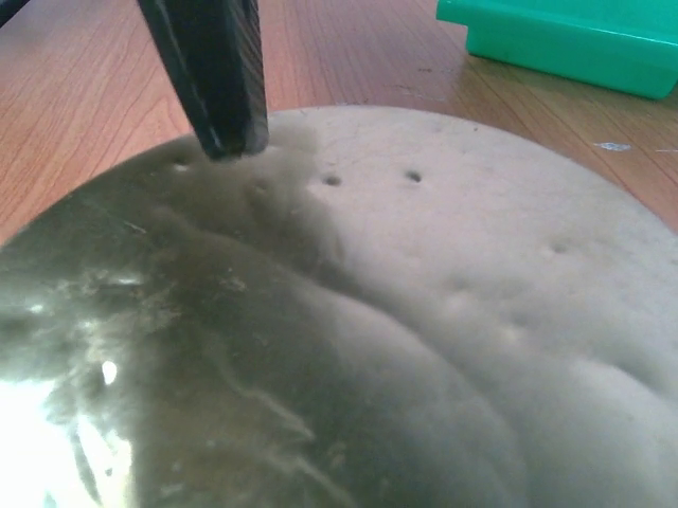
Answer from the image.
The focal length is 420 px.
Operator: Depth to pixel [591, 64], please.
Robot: 0.195 m
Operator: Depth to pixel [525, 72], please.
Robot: 0.219 m
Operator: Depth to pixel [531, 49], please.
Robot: 0.207 m
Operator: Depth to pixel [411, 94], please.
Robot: 0.206 m
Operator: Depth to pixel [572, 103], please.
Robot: 0.197 m
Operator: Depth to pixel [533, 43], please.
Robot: 0.203 m
